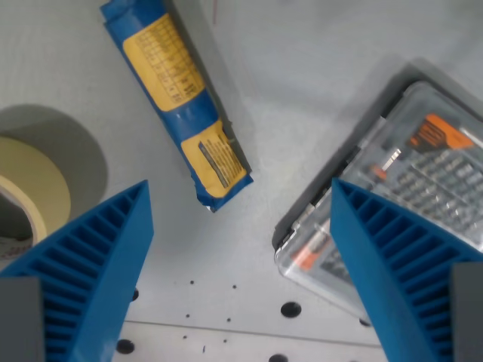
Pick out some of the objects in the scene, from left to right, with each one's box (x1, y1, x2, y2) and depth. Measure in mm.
masking tape roll: [0, 137, 71, 245]; 302 mm
blue snack bar: [101, 0, 253, 211]; 269 mm
clear plastic case: [275, 82, 483, 320]; 316 mm

